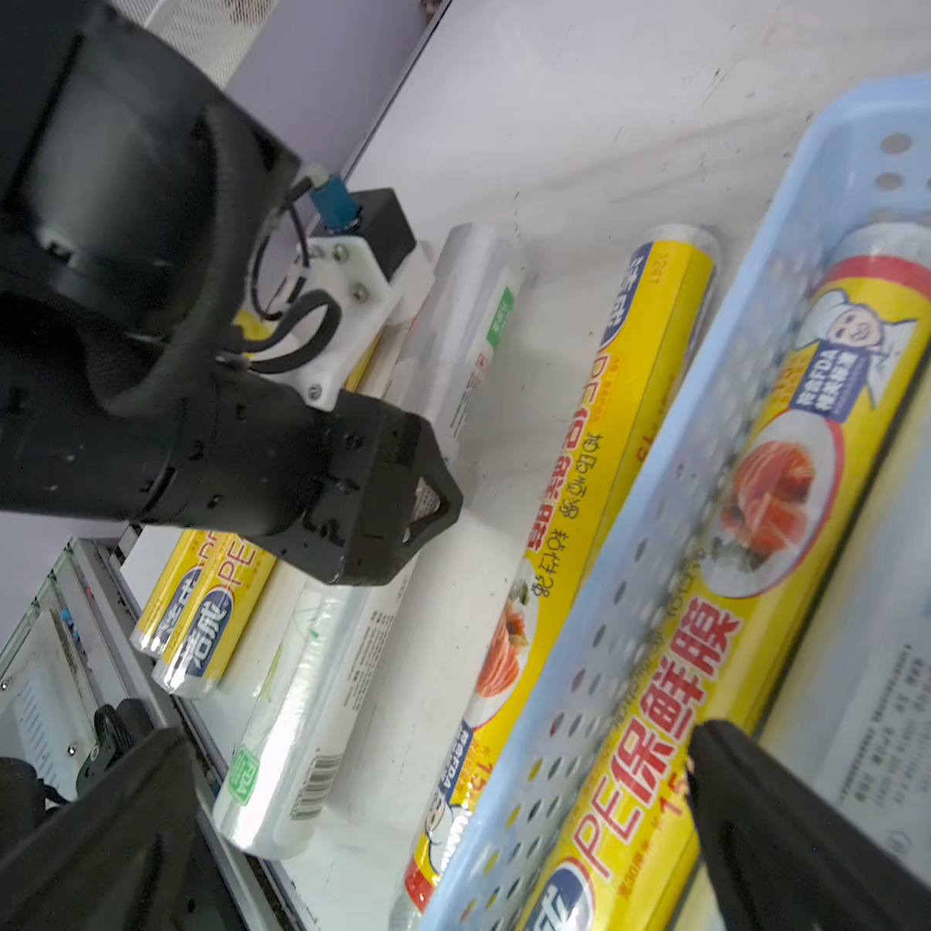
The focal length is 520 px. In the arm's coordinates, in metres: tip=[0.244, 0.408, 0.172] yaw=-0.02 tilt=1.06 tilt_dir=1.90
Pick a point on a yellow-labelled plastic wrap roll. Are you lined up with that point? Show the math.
Yellow-labelled plastic wrap roll: at (624, 858)
Where the gripper would land if lowered vertically: (612, 756)
Offset right in the image ≈ 0.001 m
Offset up in the image ≈ -0.027 m
Image right, in the arm's axes = (cos(yaw), sin(yaw)) = (cos(-0.02), sin(-0.02)) = (1.000, -0.020)
Image up, in the arm's axes = (-sin(yaw), cos(yaw)) = (0.020, 1.000)
Move = offset right × image right + offset up × image up = 0.001 × (1.000, -0.020) + (-0.027) × (0.020, 1.000) = (0.000, -0.027) m
Target = tip + move = (0.244, 0.408) + (0.000, -0.027) = (0.244, 0.381) m
Length of the move = √(0.000² + (-0.027)²) = 0.027 m
Lined up (within 0.02 m)? 0.027 ≥ 0.02, so no
